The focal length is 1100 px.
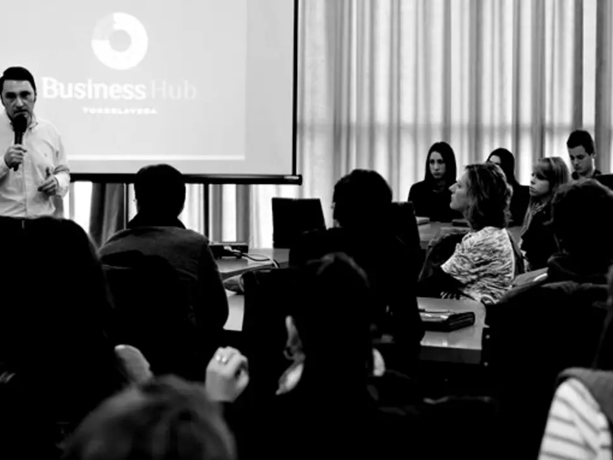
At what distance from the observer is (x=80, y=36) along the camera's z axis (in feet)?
23.3

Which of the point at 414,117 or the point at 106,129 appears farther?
the point at 414,117

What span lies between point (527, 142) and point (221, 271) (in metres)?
4.21

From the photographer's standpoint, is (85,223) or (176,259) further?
(85,223)

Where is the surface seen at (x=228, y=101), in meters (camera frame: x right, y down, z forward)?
(-0.50, -0.82, 7.06)

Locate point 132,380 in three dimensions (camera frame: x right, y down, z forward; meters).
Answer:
(-0.38, 0.33, 2.40)

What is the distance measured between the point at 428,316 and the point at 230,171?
3730 mm

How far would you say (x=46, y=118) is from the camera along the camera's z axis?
7.08 metres

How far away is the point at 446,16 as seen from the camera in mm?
8367

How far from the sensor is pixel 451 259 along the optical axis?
14.9ft

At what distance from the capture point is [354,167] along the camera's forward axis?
881 centimetres

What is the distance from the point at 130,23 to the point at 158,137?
0.75 m

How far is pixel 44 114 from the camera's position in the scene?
7.05 metres

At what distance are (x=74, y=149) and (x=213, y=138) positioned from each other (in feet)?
2.99

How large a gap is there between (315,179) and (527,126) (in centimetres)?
168

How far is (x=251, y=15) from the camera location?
7.03 meters

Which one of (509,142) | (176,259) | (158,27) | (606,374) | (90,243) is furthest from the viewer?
(509,142)

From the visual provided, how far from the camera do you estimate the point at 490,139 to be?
27.7 feet

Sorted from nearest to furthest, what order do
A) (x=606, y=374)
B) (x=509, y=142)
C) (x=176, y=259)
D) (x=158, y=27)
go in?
(x=606, y=374) → (x=176, y=259) → (x=158, y=27) → (x=509, y=142)

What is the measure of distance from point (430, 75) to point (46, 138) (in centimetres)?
384

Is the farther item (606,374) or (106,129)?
(106,129)

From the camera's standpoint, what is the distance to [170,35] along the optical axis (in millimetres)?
7070

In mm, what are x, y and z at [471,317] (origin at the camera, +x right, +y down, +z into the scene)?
(533, 283, 3572)
